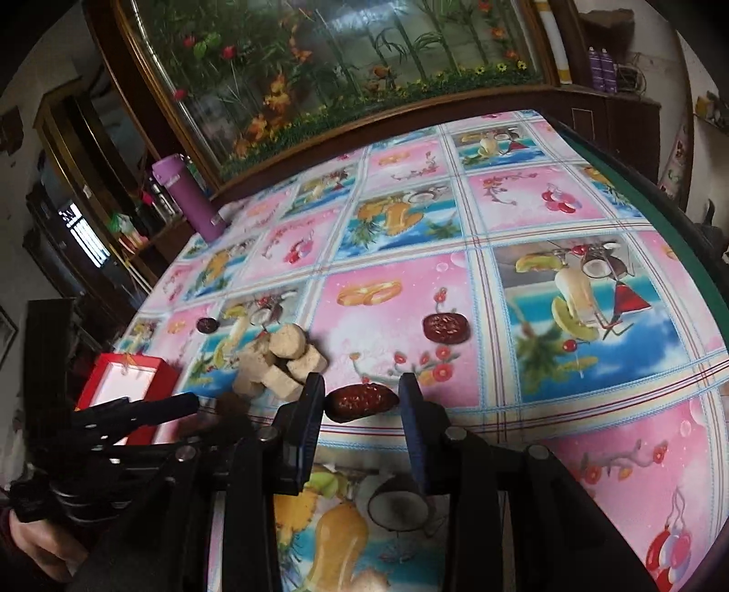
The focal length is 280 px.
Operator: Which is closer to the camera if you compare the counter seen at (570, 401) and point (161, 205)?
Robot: The counter seen at (570, 401) is closest.
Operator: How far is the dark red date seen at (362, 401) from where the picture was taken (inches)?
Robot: Around 4.5 inches.
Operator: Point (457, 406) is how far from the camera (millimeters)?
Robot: That's 135 millimeters.
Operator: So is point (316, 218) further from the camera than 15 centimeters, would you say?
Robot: yes
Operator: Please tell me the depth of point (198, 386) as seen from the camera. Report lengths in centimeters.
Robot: Point (198, 386) sits about 22.7 centimeters away.
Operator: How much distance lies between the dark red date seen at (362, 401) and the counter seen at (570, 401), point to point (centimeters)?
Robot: Straight line: 10.6 centimeters.
